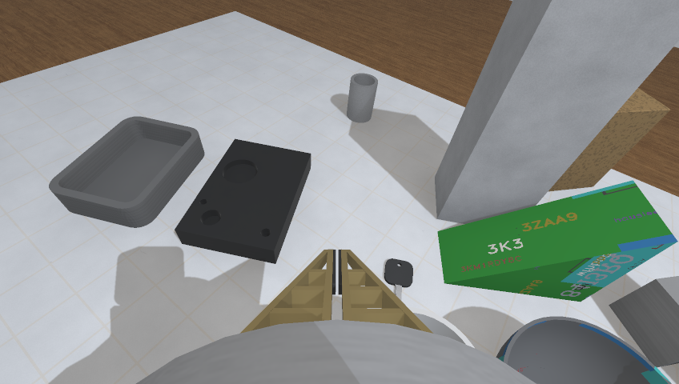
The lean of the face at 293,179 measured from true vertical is 90°.
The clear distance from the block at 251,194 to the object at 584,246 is 15.1 centimeters.
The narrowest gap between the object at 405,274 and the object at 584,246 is 2.9 centimeters.
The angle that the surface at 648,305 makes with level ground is 90°.
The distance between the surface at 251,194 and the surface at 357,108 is 20.0 centimeters.
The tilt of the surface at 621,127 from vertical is 0°.
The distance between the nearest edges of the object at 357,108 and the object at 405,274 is 22.0 centimeters.
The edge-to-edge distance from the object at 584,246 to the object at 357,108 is 19.5 centimeters.
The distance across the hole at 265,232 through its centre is 0.9 centimeters.
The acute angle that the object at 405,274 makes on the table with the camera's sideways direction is 80°.
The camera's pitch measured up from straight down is 42°.
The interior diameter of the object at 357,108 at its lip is 2.8 centimeters.
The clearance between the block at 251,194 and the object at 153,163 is 3.6 centimeters.
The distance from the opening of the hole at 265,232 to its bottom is 1.0 centimeters.
